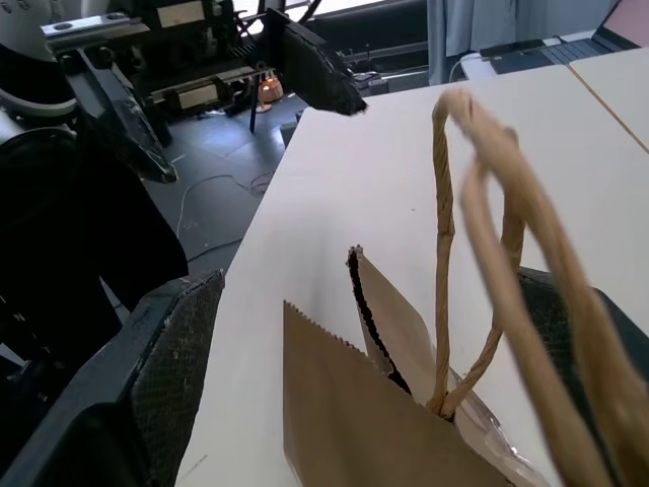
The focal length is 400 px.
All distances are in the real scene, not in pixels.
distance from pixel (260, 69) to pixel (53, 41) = 8.0 centimetres
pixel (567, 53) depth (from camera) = 94.9 centimetres
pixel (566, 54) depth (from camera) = 94.6 centimetres
